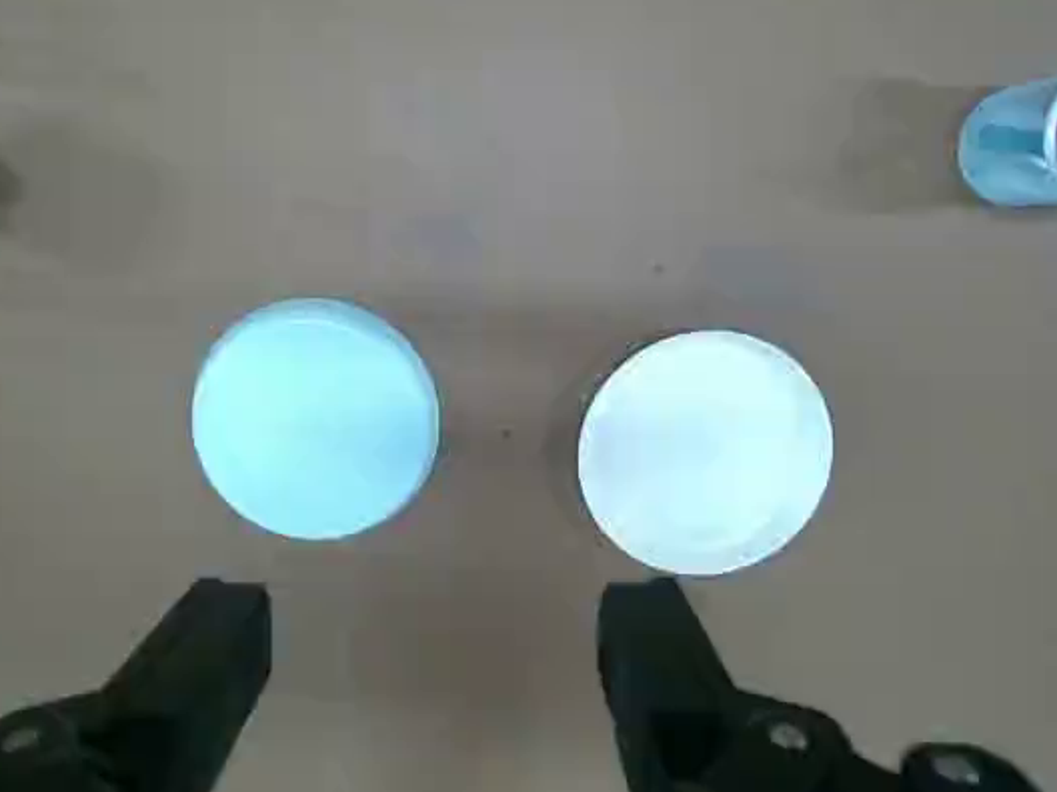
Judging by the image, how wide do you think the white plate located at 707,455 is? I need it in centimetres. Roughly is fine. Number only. 18
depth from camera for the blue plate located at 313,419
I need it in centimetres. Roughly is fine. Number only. 54
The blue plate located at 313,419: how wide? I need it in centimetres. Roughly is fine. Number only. 17
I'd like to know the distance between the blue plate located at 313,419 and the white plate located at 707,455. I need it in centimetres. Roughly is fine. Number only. 29
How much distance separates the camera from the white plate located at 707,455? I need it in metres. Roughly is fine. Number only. 0.57
